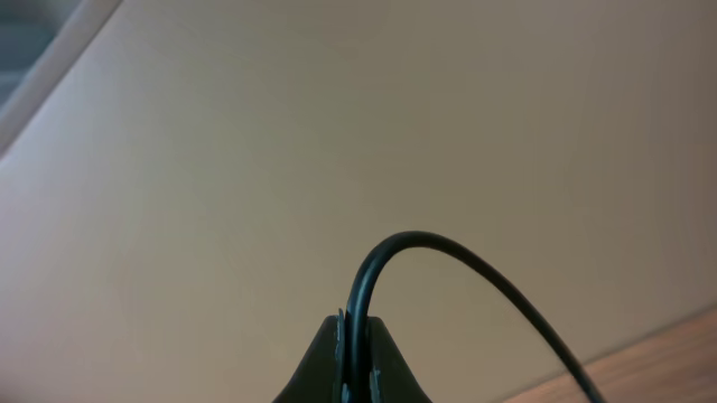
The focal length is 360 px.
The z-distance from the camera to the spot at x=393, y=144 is 17 inches.
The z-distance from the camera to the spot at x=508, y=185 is 17 inches.
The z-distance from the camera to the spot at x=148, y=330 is 24 inches.
